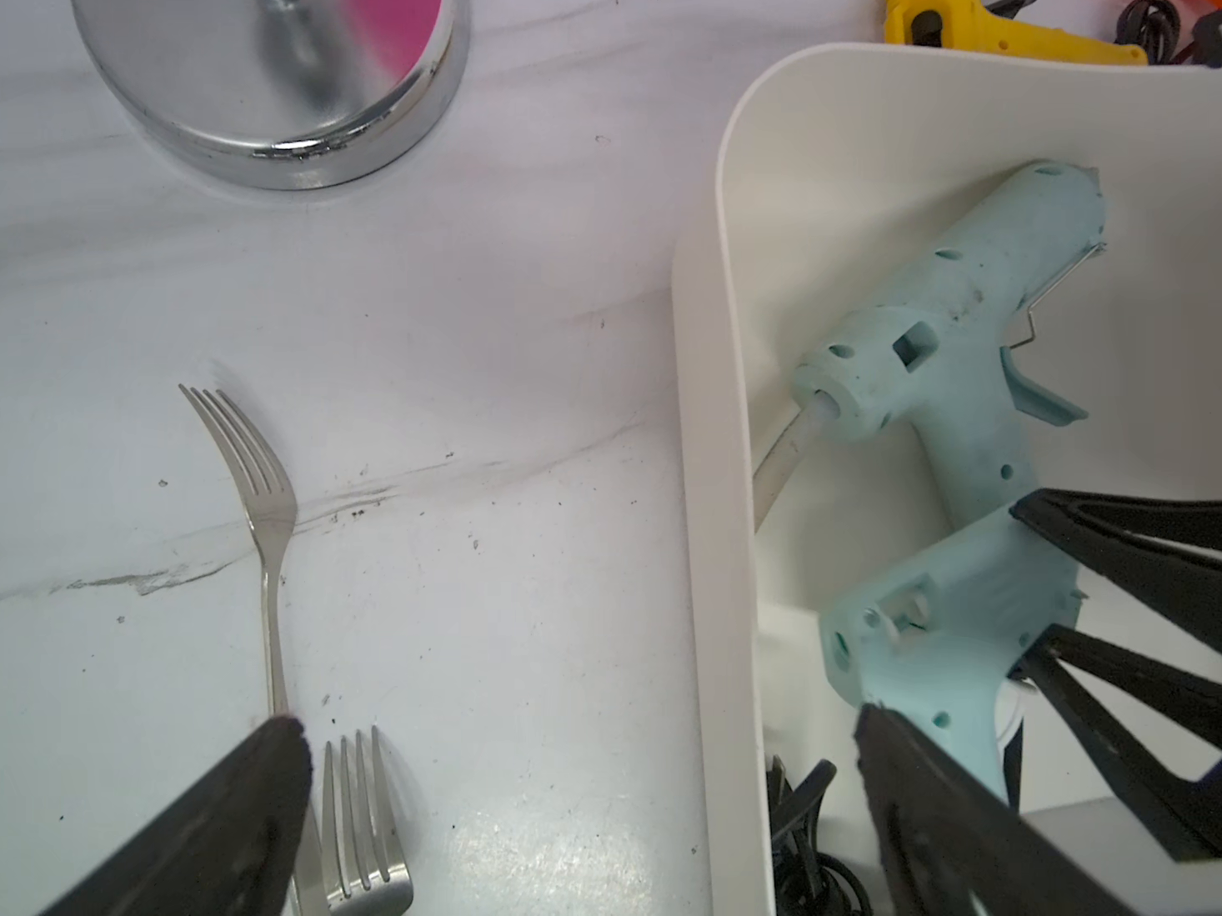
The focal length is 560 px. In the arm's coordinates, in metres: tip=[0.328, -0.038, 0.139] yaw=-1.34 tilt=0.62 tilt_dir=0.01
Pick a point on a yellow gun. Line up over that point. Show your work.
Yellow gun: pixel (938, 14)
Going straight down, the gripper lands at: (514, 600)
Offset right in the image ≈ 0.188 m
Offset up in the image ≈ 0.239 m
Image right, in the arm's axes = (cos(yaw), sin(yaw)) = (cos(-1.34), sin(-1.34)) = (0.229, -0.973)
Image up, in the arm's axes = (-sin(yaw), cos(yaw)) = (0.973, 0.229)
Move = offset right × image right + offset up × image up = 0.188 × (0.229, -0.973) + 0.239 × (0.973, 0.229) = (0.276, -0.128) m
Goal = tip + move = (0.328, -0.038) + (0.276, -0.128) = (0.604, -0.166) m
Distance to move = √(0.276² + (-0.128)²) = 0.304 m
Lined up before moving (within 0.02 m)? 0.304 ≥ 0.02, so no
